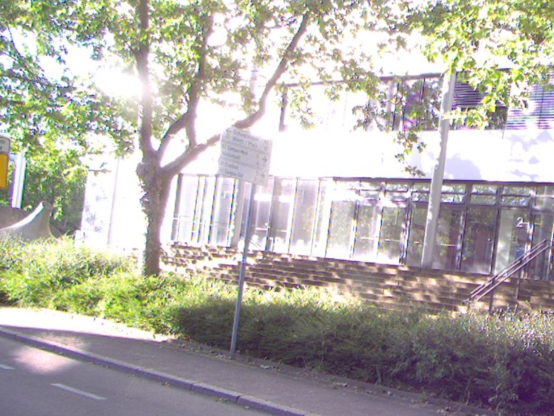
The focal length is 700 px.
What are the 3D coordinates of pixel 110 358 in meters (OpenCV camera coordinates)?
(-2.39, 2.16, 11.00)

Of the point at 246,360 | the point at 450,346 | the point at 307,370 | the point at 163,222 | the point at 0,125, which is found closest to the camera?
the point at 450,346

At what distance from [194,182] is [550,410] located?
2879cm

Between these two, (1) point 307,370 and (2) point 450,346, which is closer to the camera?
(2) point 450,346

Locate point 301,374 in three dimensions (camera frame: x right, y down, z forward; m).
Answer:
(0.37, 2.44, 10.75)

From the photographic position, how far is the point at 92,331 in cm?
1351

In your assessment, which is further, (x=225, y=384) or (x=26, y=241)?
(x=26, y=241)

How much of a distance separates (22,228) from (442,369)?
14057 mm

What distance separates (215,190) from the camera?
33511 millimetres

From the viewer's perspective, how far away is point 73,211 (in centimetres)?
6223

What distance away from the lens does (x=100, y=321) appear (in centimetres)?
1456

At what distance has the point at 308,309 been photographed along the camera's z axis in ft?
40.3

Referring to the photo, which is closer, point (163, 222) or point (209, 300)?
point (209, 300)

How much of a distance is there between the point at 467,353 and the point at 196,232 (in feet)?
90.8

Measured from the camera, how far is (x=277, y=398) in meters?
8.81

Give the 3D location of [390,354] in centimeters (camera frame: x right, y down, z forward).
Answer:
(160, 202, 991)

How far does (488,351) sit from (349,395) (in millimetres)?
1981

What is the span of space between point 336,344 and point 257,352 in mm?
1579

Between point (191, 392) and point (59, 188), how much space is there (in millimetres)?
54828

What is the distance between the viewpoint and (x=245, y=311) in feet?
41.1

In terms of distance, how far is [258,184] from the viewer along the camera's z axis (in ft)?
38.7

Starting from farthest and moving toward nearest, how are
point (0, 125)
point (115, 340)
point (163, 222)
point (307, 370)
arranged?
point (0, 125), point (163, 222), point (115, 340), point (307, 370)

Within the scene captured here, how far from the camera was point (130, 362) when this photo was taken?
1081 cm
